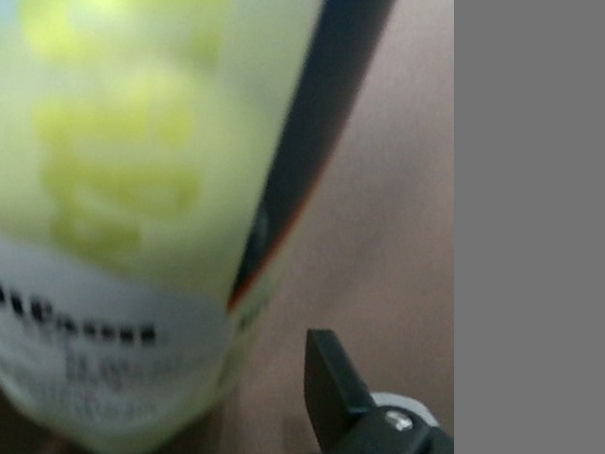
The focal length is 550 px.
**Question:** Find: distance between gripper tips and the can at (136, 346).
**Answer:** 7.0 cm

